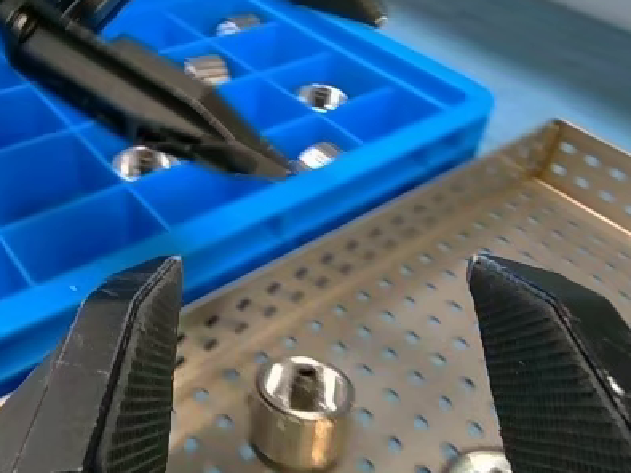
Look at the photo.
Seen from the camera, of the spot at pixel (103, 190) and the roller at (301, 409) the further one is the spot at pixel (103, 190).
The offset in depth of the spot at pixel (342, 37) relative to the spot at pixel (406, 459) is 145 mm.
Of the spot at pixel (366, 267) and the spot at pixel (409, 456), the more remote from the camera is the spot at pixel (366, 267).
The camera is separated from the spot at pixel (606, 278) by 323 mm.
The spot at pixel (518, 337) has a depth from the camera of 92 mm.
